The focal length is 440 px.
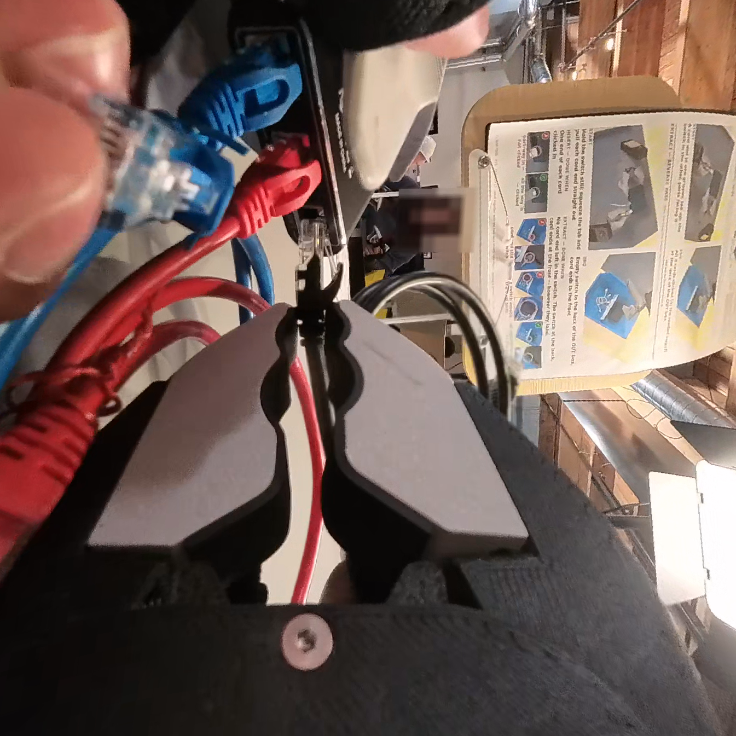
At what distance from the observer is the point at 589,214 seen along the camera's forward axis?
504mm

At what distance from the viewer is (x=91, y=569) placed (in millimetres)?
59

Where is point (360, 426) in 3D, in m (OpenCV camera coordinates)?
(-0.002, 0.010, 0.085)

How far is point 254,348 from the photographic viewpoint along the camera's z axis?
102 millimetres

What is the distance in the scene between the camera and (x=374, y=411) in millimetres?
89

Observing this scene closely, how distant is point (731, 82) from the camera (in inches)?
147.31

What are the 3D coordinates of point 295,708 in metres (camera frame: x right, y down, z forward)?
(-0.008, 0.034, 0.047)

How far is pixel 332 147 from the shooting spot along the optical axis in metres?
0.112

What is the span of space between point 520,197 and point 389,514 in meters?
0.496

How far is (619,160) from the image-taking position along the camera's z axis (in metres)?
0.492

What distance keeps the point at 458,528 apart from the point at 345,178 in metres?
0.099

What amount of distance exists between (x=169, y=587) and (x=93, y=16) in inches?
2.63

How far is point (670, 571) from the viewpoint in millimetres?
680

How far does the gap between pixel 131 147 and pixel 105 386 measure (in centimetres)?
5.0

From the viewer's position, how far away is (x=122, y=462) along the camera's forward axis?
7.3cm

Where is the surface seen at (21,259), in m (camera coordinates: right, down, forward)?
(-0.028, -0.009, 0.032)

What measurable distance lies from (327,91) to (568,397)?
515.5 cm

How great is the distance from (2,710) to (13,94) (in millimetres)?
58
